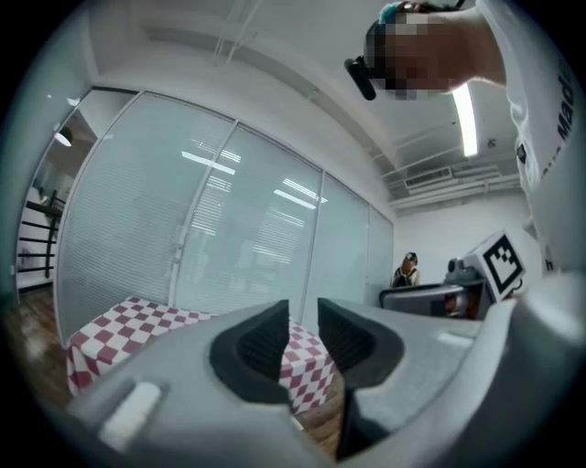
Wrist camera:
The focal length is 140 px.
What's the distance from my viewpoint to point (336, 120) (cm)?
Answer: approx. 185.9 cm
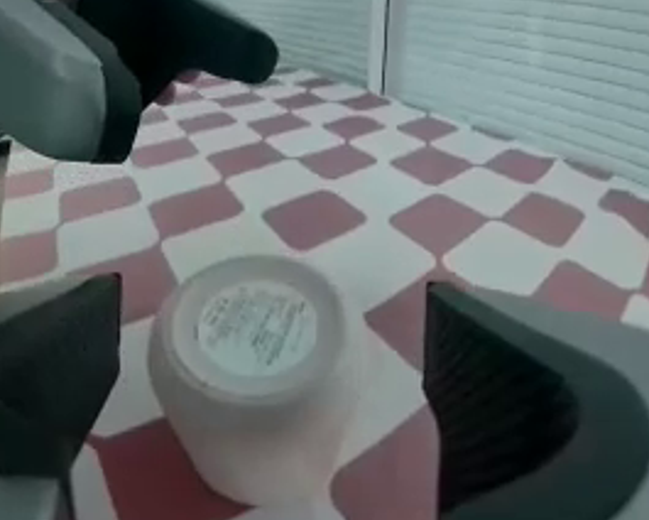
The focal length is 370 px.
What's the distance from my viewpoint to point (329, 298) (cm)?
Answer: approx. 15.4 cm
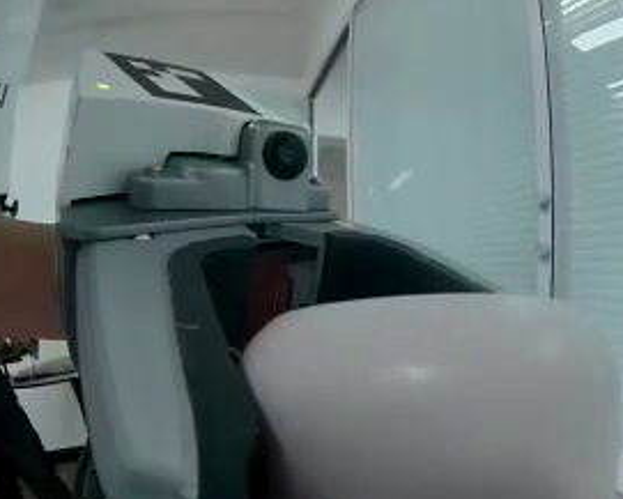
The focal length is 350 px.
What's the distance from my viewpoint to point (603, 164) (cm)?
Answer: approx. 44.3 cm
